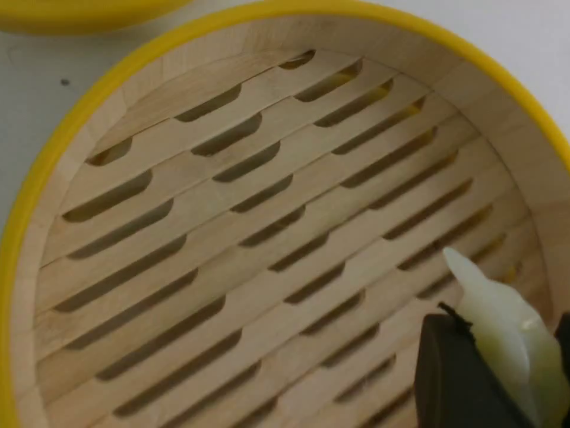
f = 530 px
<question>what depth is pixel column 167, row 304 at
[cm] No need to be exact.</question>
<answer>20 cm.</answer>
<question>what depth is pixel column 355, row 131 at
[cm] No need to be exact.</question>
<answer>23 cm.</answer>
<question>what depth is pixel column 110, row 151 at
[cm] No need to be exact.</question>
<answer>20 cm.</answer>
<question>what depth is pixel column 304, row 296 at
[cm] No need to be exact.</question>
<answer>21 cm.</answer>
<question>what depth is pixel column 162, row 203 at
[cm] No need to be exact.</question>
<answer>21 cm.</answer>
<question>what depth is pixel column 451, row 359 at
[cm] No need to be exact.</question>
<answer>10 cm.</answer>
